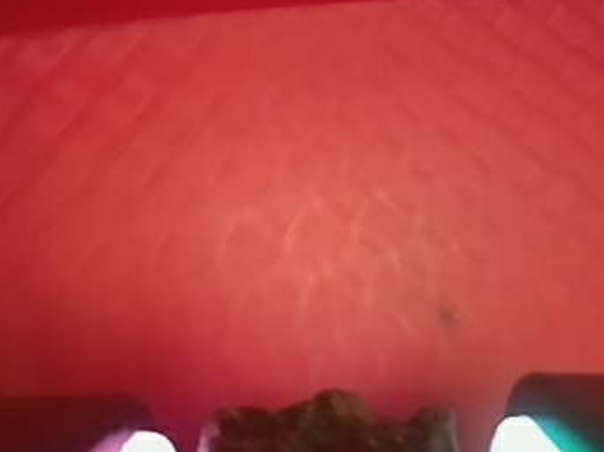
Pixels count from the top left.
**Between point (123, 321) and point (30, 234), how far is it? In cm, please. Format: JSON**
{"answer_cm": 2.1}

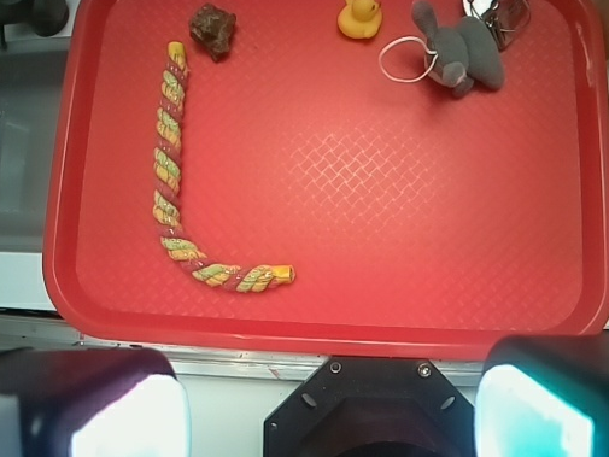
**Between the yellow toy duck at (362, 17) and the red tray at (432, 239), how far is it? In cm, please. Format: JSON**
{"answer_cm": 17.3}

